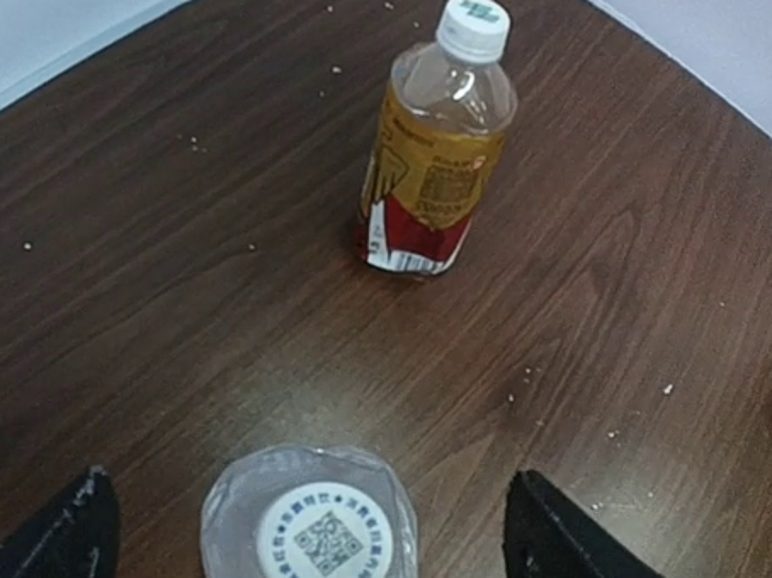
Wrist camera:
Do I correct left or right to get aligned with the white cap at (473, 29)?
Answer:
right
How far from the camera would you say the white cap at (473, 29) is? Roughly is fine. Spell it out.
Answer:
twenty-three centimetres
